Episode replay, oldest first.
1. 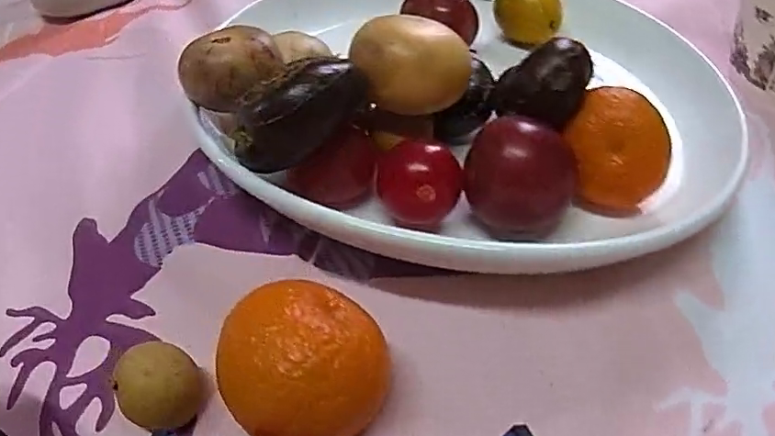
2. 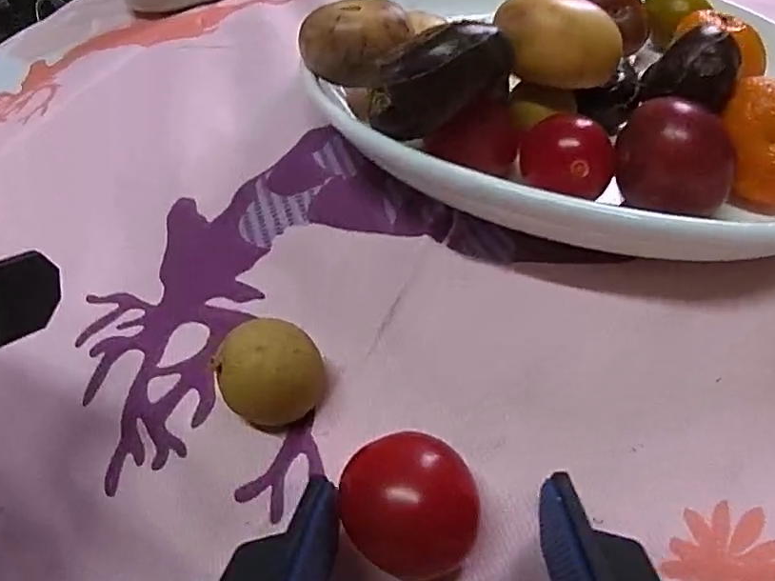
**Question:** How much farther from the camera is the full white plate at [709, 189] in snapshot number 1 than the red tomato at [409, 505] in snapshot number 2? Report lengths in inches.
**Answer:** 2.6 inches

